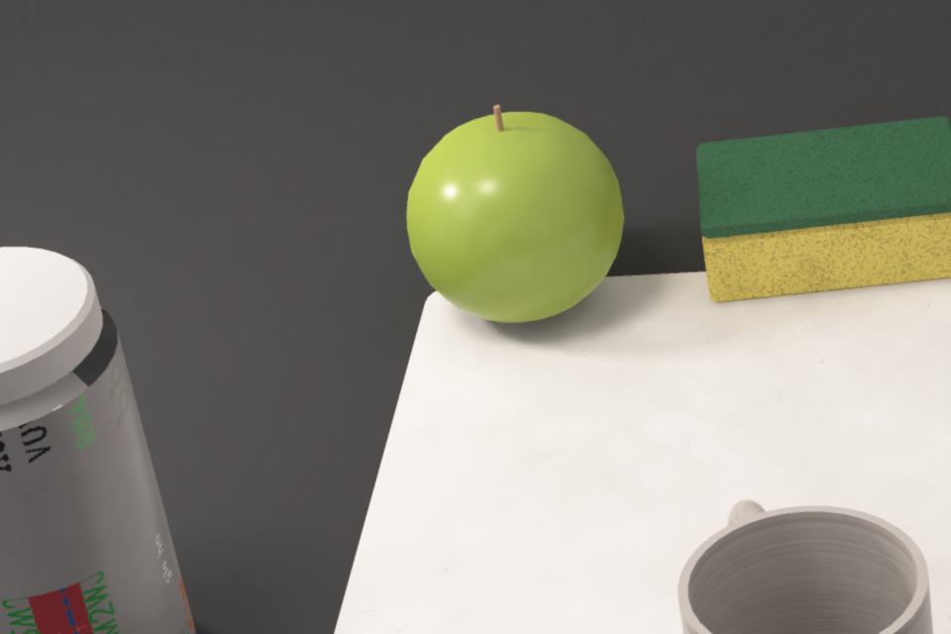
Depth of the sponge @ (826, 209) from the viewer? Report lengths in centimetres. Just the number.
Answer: 108.4
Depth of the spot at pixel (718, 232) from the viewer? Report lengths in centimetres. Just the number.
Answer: 108.8
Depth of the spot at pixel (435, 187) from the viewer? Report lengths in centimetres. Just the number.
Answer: 108.3
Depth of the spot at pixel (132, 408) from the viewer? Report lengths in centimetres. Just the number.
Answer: 91.5
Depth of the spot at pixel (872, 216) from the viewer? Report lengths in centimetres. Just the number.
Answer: 108.1
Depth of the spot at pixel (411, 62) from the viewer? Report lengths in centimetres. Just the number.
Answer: 132.0
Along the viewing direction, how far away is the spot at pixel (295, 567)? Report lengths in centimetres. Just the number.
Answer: 100.8
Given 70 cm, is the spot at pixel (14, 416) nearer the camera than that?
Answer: No
